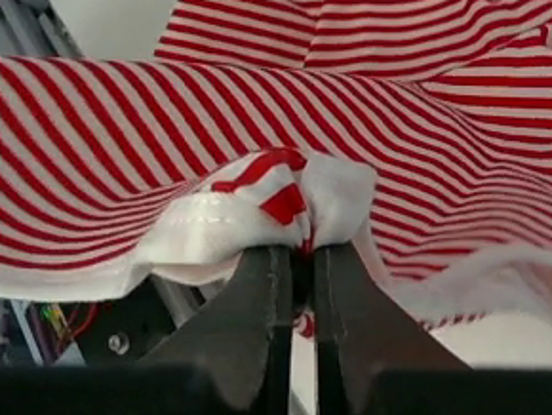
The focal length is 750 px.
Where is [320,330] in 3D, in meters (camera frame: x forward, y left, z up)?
(0.092, -0.006, -0.015)

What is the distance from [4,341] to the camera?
22.90 inches

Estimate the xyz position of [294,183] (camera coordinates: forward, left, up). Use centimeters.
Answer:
(13.4, -0.3, 0.4)

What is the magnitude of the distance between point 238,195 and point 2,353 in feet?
1.651

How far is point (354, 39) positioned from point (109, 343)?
255 millimetres

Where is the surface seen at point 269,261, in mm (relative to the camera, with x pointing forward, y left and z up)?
(120, 1, -8)

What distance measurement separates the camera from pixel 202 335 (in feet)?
0.296

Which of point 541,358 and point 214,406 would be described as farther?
point 541,358

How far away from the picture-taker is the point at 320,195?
13.4cm

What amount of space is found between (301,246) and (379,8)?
1.115 feet

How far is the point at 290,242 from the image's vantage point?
12.8 cm

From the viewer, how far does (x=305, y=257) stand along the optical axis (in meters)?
0.127

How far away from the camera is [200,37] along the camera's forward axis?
1.560ft

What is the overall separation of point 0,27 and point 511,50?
51.7 centimetres

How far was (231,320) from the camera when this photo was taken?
9.5 cm

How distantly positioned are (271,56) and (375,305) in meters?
0.379

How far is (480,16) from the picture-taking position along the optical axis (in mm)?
398

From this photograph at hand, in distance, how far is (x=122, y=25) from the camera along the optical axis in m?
0.598

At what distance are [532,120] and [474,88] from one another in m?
0.035
